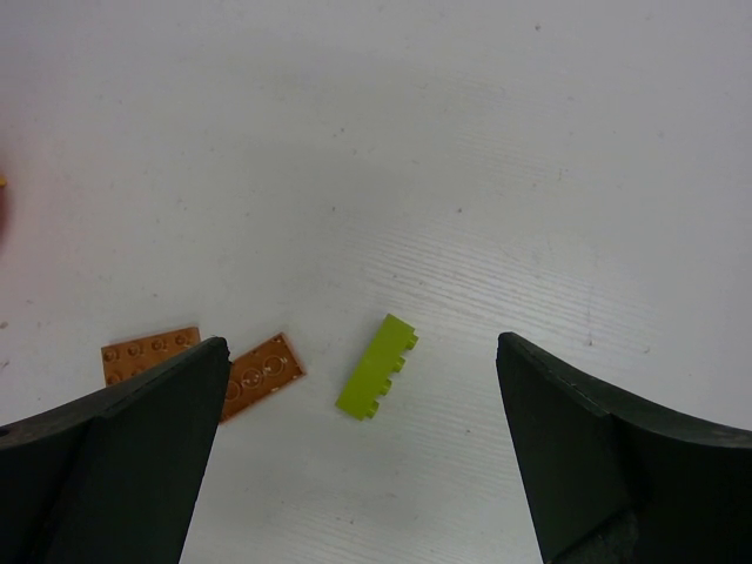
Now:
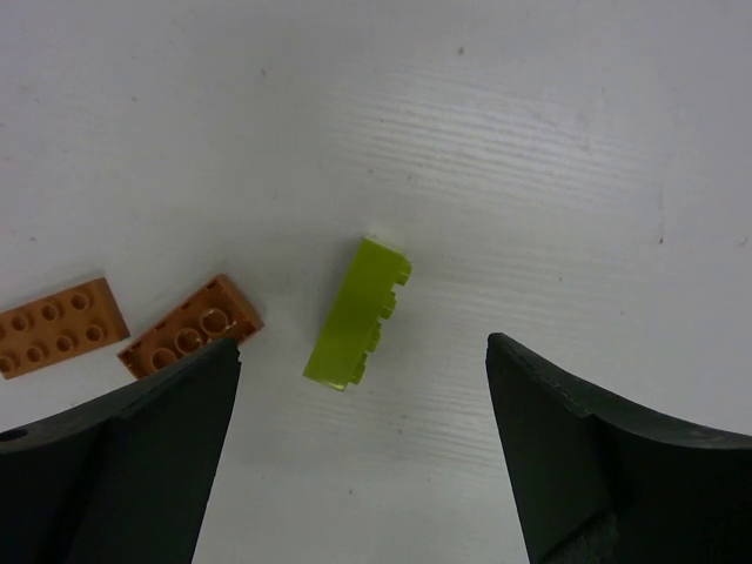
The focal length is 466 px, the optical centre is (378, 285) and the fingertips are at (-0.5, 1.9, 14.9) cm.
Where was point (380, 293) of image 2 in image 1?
[393, 353]
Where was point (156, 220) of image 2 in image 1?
[244, 292]
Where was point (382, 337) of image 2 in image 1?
[392, 387]
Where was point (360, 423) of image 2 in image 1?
[366, 460]
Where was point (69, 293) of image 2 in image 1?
[174, 333]
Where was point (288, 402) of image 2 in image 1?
[315, 435]
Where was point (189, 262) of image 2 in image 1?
[261, 323]
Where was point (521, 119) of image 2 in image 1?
[495, 254]
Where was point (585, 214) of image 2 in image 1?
[537, 320]
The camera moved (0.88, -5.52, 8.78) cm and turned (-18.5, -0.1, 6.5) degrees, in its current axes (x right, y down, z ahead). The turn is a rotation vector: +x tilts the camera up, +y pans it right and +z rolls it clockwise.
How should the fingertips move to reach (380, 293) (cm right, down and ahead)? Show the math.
Same point in image 1: (393, 353)
Lens distortion: small
Without the rotation = (393, 353) rotated by (18.5, 0.1, -6.5) degrees = (393, 199)
Shift in y = 199 - 293 = -94 px
Pixels from centre = 199 - 285 = -86 px
Depth = (focal length * move down - pixels from centre * move ahead) / shift = (466 * (-5.52) - (-86) * 8.78) / (-94) = (-2572.32 - (-755.08)) / (-94) = -1817.24 / (-94) = 19.3 cm
Right of the camera = (x - centre x) * depth / focal length = (380 - 378) * 19.3 / 466 = 0.1 cm
Down from the camera = (y - centre y) * depth / focal length = (293 - 285) * 19.3 / 466 = 0.3 cm
Offset = (right, down, depth) - fingertips = (0.1, 0.3, 19.3) - (-0.5, 1.9, 14.9) = (0.6, -1.6, 4.4) cm
Would the fingertips close on that exact spot? no
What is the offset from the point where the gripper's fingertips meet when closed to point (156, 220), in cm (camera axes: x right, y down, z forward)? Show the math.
Same point in image 1: (244, 292)
Lens distortion: small
Without the rotation = (244, 292) rotated by (18.5, 0.1, -6.5) degrees = (232, 153)
Shift in x = 232 - 156 = 76 px
Pixels from centre = 232 - 378 = -146 px
Depth = (focal length * move right - pixels from centre * move ahead) / shift = (466 * 0.88 - (-146) * 8.78) / 76 = (410.08 - (-1281.88)) / 76 = 1691.96 / 76 = 22.3 cm
Right of the camera = (x - centre x) * depth / focal length = (156 - 378) * 22.3 / 466 = -10.6 cm
Down from the camera = (y - centre y) * depth / focal length = (220 - 285) * 22.3 / 466 = -3.1 cm
Offset = (right, down, depth) - fingertips = (-10.6, -3.1, 22.3) - (-0.5, 1.9, 14.9) = (-10.1, -5.0, 7.4) cm
Would the fingertips close on that exact spot? no
